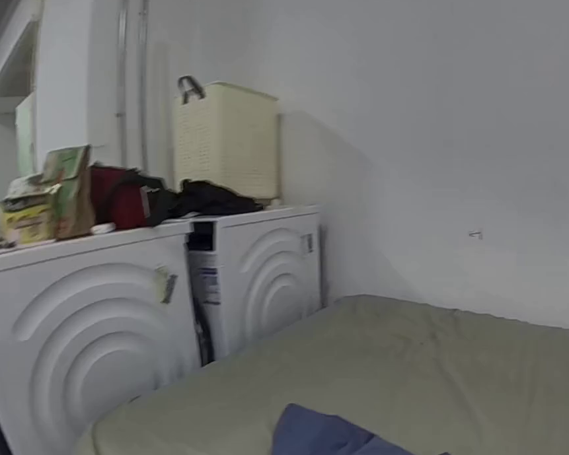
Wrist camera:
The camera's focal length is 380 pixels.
<question>How far from the camera would you say point (491, 183) is? (Unit: mm)</question>
<answer>1189 millimeters or so.</answer>
<question>Is point (97, 450) more than 200 millimeters from where the picture was taken? (yes/no)</question>
<answer>Yes</answer>
<question>Please determine how far apart point (86, 18) and point (497, 312) are. (Unit: mm)</question>
<answer>Roughly 2256 millimeters.</answer>
